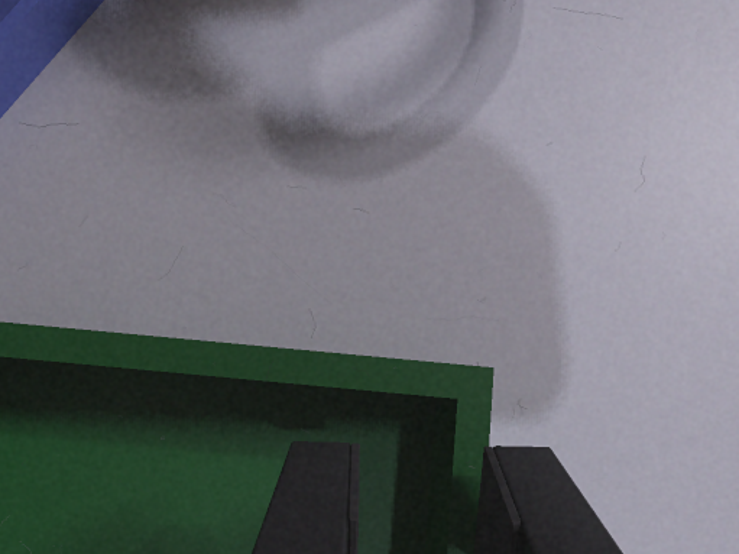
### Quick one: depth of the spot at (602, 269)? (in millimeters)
~137 mm.

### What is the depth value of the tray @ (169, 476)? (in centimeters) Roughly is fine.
~12 cm.

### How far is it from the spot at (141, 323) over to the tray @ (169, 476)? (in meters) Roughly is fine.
~0.03 m.

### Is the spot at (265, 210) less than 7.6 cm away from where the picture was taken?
No.

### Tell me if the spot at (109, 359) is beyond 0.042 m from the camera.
Yes.

